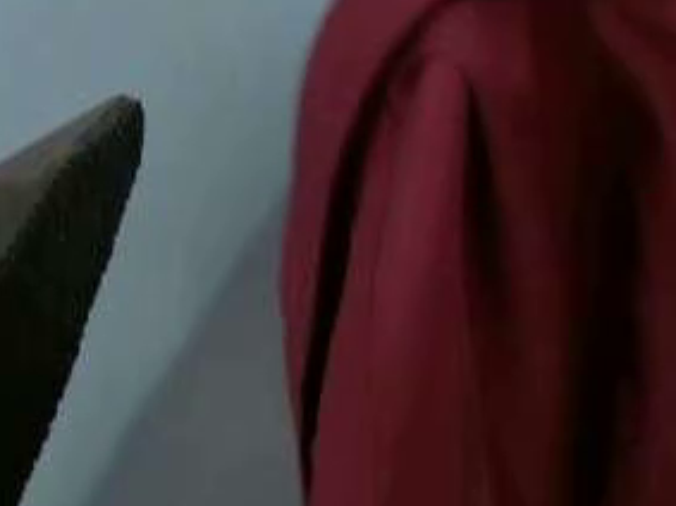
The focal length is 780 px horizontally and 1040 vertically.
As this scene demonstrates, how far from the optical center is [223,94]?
2.588 feet

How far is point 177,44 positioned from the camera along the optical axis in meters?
0.727

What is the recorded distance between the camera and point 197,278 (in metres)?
0.815

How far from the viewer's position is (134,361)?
0.773 metres

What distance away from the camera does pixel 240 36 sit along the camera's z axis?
2.589ft

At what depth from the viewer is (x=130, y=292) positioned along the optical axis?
75.0 cm

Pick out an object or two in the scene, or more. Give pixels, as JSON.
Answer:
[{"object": "dark red cloth shirt", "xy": [588, 225]}]

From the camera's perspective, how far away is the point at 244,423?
768 mm

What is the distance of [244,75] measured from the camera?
0.808 meters
